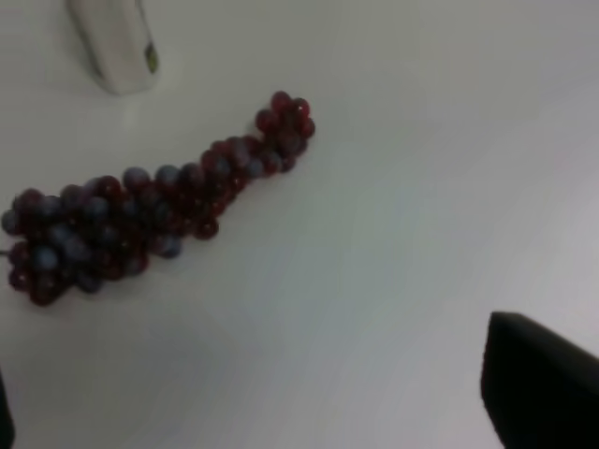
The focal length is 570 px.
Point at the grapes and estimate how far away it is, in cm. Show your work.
Location: (141, 215)
Opposite edges: (10, 260), (307, 145)
Apparent size = √((307 - 10)² + (260 - 145)²) = 318 px
True size ≈ 23.9 cm
Depth = focal length · true size / apparent size = 570 · 23.9 / 318 = 42.8 cm
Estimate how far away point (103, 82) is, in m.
0.503
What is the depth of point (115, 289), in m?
0.419
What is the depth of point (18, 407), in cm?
37.7
